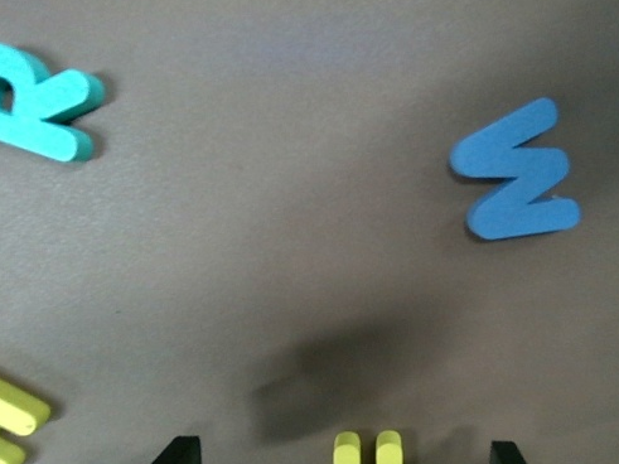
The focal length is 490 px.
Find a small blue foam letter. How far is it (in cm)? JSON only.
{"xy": [47, 100], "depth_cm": 13.3}
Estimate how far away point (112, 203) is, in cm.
14.7
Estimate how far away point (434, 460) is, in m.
0.172
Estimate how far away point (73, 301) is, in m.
0.154
